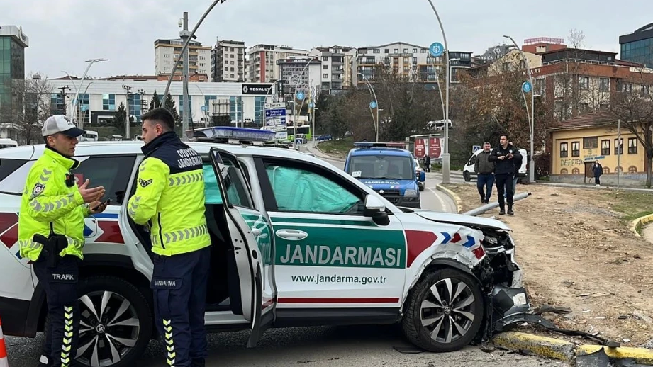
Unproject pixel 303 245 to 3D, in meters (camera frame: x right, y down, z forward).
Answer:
(-0.19, 0.49, 5.83)

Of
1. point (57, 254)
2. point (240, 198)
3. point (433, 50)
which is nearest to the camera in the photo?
point (57, 254)

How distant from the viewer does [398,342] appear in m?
6.56

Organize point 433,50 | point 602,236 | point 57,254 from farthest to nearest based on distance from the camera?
point 433,50 > point 602,236 > point 57,254

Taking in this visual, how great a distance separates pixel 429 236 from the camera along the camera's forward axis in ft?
20.3

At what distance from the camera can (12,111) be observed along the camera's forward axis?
2598 inches

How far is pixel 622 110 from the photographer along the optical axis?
49508 mm

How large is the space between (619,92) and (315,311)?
170 feet

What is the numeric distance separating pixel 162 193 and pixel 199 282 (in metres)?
0.70

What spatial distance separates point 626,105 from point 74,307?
4947 cm

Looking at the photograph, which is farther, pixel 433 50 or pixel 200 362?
pixel 433 50

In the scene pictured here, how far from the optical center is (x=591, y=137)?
57.4 meters

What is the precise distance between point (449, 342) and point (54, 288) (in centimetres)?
329

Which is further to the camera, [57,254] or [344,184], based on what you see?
[344,184]

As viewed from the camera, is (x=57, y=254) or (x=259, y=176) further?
(x=259, y=176)

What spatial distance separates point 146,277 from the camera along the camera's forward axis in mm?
5263

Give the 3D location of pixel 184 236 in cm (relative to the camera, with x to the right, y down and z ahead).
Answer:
(-93, 35, 479)

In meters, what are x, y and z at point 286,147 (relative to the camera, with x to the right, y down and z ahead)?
(-0.41, -0.37, 7.52)

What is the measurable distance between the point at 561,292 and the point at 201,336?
4815 mm

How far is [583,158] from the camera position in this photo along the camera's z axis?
58281 mm

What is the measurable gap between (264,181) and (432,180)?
36.8m

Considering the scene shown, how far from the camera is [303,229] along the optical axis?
5.85m

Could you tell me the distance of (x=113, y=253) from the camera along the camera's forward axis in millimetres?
5236
